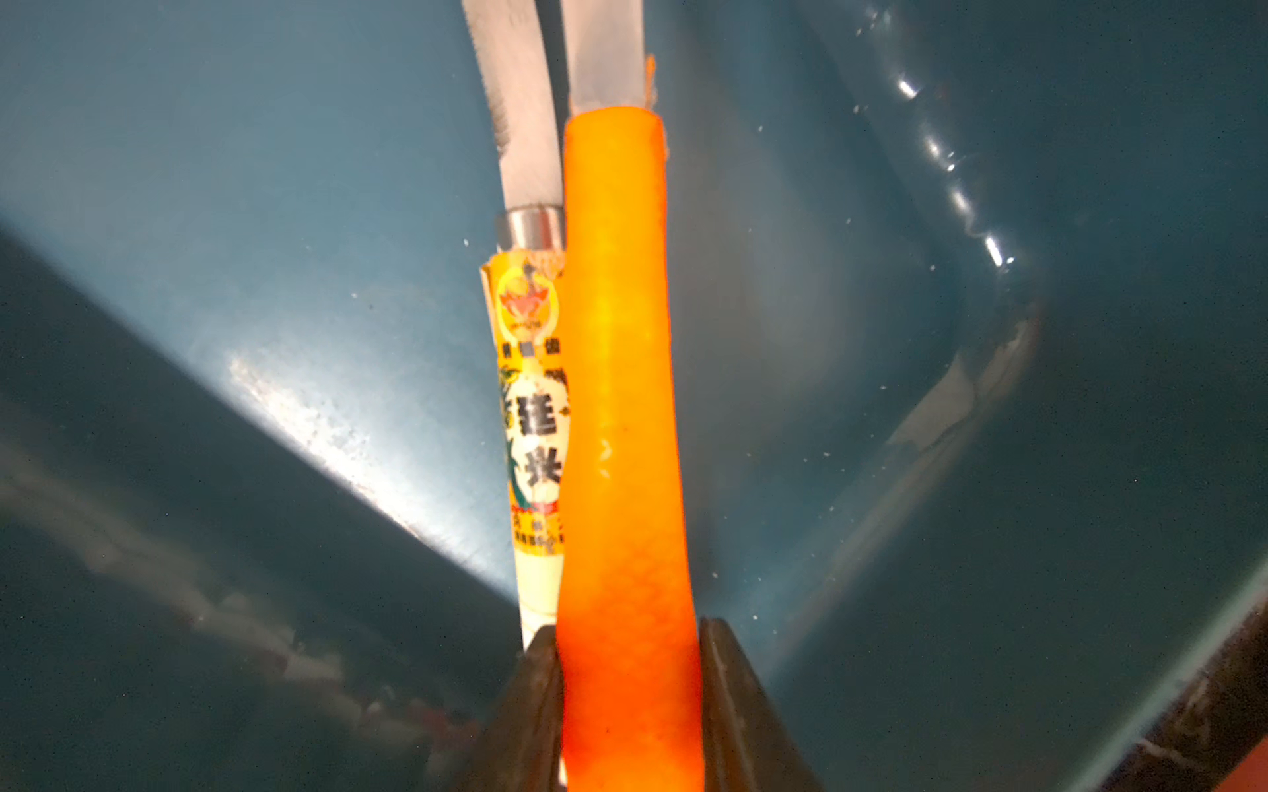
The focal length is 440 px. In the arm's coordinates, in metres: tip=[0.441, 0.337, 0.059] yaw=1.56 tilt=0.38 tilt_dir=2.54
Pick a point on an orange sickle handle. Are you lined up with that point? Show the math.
Orange sickle handle: at (627, 612)
Spot straight below the gripper: (635, 646)
Offset right in the picture ≈ -0.005 m
Offset up in the picture ≈ 0.018 m
Picture right, in the arm's axes = (cos(yaw), sin(yaw)) = (cos(1.56), sin(1.56)) = (0.011, 1.000)
Picture up, in the arm's axes = (-sin(yaw), cos(yaw)) = (-1.000, 0.011)
Move = offset right × picture right + offset up × picture up = -0.005 × (0.011, 1.000) + 0.018 × (-1.000, 0.011) = (-0.018, -0.005) m
New position = tip + move = (0.441, 0.337) + (-0.018, -0.005) = (0.423, 0.332) m
Length of the move = √((-0.018)² + (-0.005)²) = 0.019 m
Lined up (within 0.02 m)? 0.019 < 0.02, so yes
